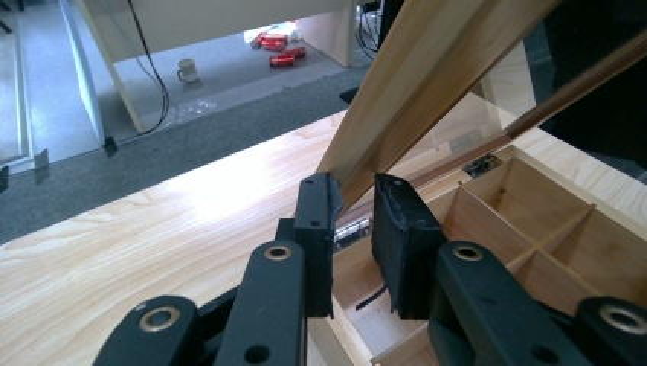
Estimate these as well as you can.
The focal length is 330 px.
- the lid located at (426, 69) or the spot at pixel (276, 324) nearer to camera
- the spot at pixel (276, 324)
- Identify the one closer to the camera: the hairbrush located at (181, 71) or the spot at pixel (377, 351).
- can't see any hairbrush
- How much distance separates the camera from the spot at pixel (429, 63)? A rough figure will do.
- roughly 3 in
